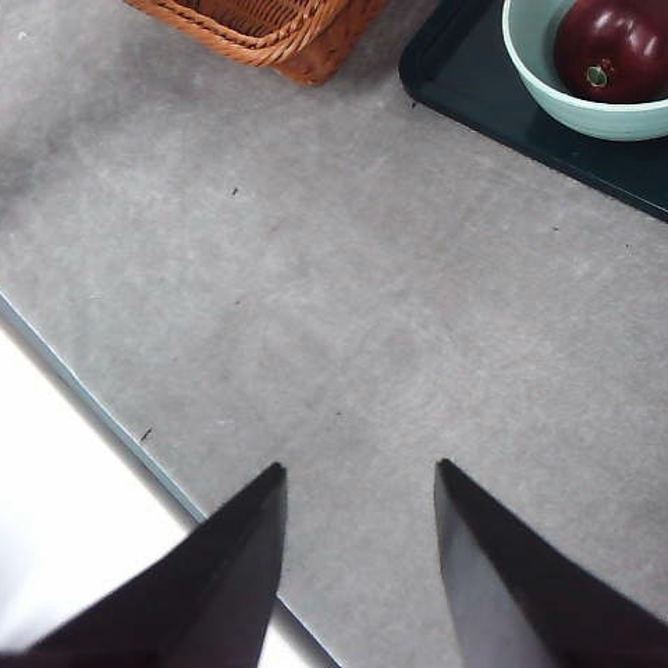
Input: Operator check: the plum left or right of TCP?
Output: Right.
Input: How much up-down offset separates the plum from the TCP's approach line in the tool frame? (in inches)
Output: Up 3.5 inches.
